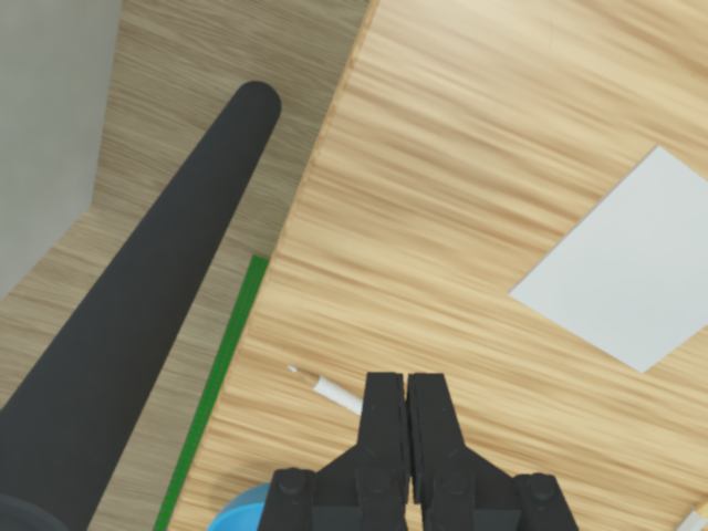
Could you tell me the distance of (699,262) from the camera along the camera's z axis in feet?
0.771

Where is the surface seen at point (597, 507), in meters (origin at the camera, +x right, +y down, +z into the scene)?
(0.145, 0.144, 0.336)

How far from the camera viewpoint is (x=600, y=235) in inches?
9.06

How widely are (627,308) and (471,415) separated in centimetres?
9.7

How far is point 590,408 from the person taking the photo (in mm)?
290

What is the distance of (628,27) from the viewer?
18.9 centimetres

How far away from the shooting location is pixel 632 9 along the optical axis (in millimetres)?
186

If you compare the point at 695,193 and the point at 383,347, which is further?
the point at 383,347

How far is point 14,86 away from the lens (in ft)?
2.343

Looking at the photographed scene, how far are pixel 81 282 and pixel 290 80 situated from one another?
2.282ft

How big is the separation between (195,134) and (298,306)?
91.1cm

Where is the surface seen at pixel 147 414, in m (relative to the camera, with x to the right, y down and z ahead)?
(-0.565, 0.408, 1.544)

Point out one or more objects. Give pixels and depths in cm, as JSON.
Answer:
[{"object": "tile", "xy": [631, 264], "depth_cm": 23.7}]

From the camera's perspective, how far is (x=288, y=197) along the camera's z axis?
1.152 meters

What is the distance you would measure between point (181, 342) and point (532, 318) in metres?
1.249

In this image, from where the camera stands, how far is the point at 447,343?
27.0 cm

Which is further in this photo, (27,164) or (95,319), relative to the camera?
(27,164)

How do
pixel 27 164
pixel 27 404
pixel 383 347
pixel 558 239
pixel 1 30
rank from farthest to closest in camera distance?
pixel 27 164, pixel 1 30, pixel 27 404, pixel 383 347, pixel 558 239
